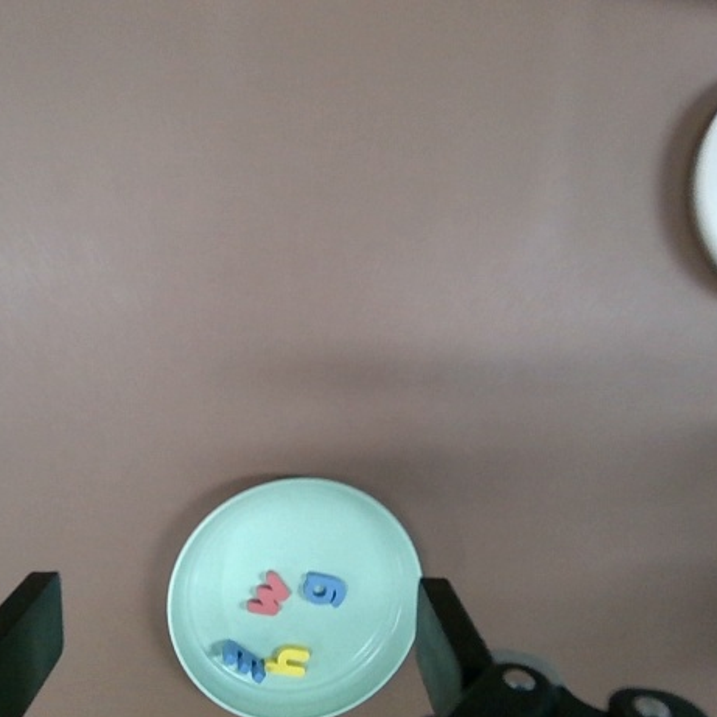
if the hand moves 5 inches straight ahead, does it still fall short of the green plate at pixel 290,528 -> yep
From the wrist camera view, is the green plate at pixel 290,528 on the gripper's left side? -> nope
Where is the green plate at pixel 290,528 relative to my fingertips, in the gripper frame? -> right 0.7 inches, down 3.2 inches and forward 12.0 inches
